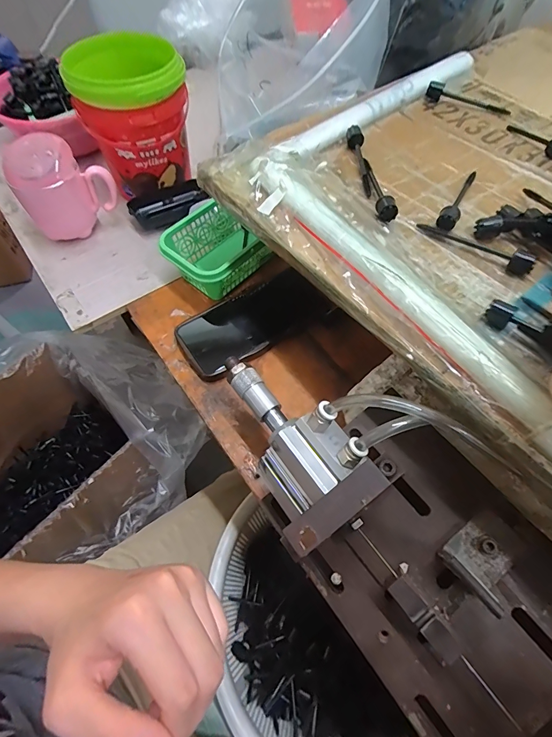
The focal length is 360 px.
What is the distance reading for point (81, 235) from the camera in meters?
0.483

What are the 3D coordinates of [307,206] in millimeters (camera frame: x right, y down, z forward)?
(25, -129, 292)

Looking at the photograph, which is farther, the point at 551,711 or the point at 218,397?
the point at 218,397

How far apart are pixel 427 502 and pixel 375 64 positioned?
47.0 cm

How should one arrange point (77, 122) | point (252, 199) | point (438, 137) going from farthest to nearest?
point (77, 122)
point (438, 137)
point (252, 199)

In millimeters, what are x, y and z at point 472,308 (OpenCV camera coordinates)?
(136, -42, 254)

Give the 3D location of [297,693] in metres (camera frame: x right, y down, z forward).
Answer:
(0.025, 0.376, 0.423)

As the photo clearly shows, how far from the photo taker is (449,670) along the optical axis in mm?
237

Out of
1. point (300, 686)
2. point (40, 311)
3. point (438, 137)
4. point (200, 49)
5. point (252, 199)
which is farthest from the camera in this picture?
point (40, 311)

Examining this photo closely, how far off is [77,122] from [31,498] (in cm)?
71.6

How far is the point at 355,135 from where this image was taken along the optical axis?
13.30 inches

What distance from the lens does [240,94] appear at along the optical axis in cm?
41.7

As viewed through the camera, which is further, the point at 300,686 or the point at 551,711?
the point at 300,686

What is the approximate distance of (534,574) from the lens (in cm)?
24.1

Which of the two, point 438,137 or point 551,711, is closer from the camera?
point 551,711

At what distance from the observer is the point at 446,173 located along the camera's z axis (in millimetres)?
328

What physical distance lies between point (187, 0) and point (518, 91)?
0.654 metres

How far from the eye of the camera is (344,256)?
268mm

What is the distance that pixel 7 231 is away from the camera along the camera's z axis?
1.318 m

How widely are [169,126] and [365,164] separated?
0.863 ft

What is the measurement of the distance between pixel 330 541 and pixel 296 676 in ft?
0.888

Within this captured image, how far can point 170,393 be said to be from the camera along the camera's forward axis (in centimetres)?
66.0

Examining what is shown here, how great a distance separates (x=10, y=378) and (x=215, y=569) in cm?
54.2
